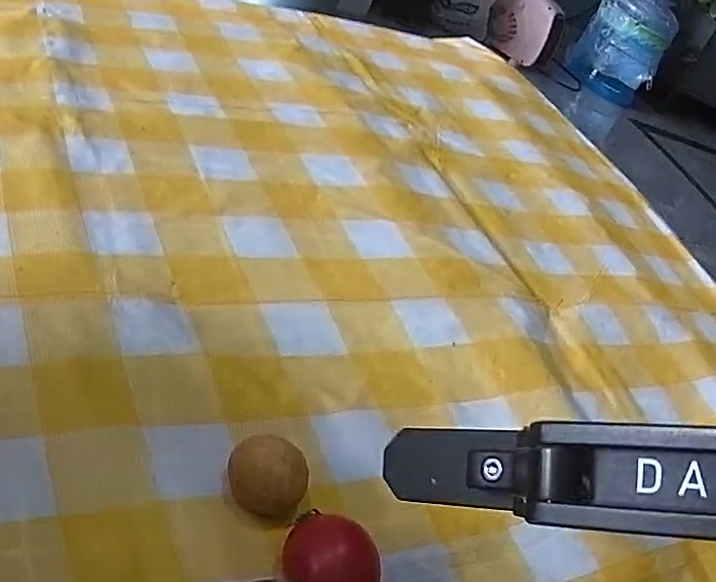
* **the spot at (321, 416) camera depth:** 10.5 inches.
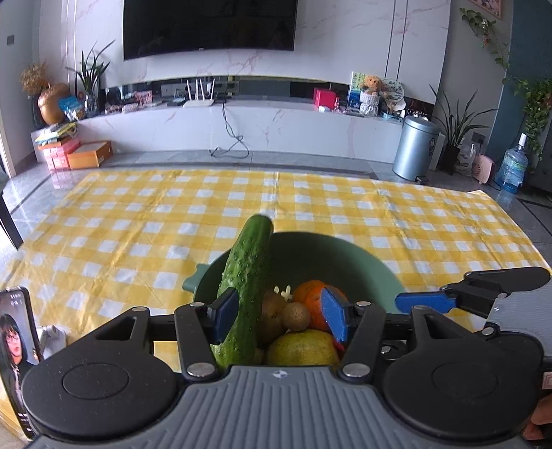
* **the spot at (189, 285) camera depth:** 8.7 inches.
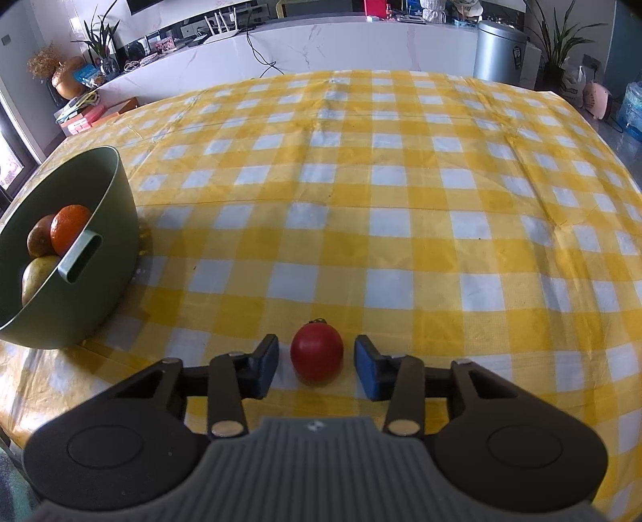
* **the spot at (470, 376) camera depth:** 3.1 inches.
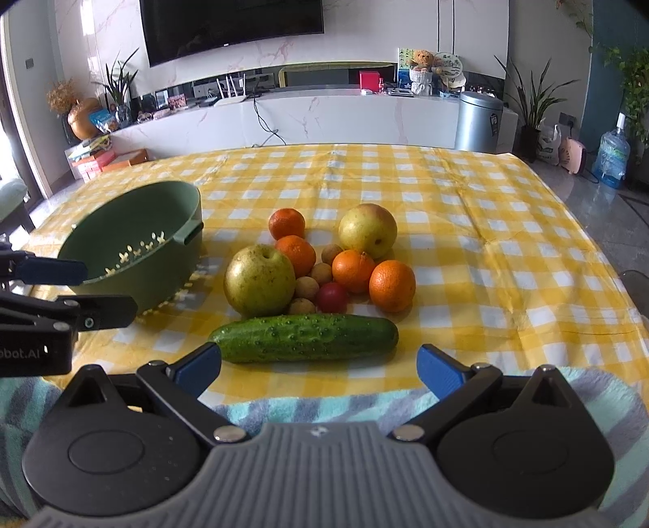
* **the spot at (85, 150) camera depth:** 62.6 inches.
